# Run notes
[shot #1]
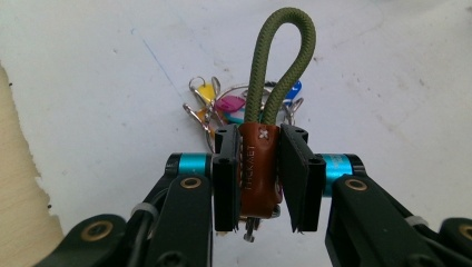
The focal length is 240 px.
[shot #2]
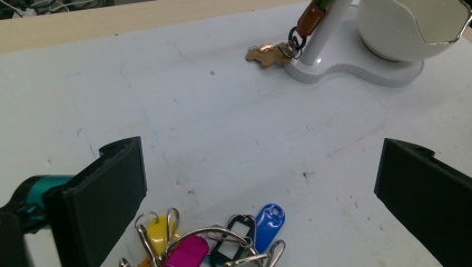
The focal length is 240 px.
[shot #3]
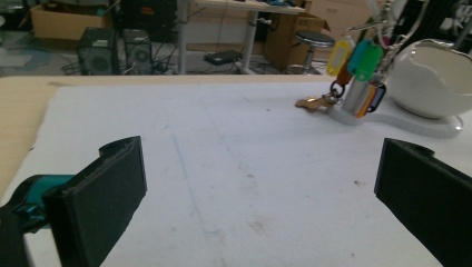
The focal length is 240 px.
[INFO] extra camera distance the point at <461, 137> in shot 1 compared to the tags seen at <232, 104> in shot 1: 0.052 meters
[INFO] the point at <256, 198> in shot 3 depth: 0.212 meters
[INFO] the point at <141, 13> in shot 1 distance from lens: 0.284 meters
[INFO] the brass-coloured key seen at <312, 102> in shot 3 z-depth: 0.380 meters
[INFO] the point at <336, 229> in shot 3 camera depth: 0.199 meters
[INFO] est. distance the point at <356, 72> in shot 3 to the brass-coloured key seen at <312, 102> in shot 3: 0.080 meters
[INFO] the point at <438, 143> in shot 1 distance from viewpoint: 0.275 meters
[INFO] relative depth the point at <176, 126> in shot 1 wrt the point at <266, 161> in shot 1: 0.135 meters
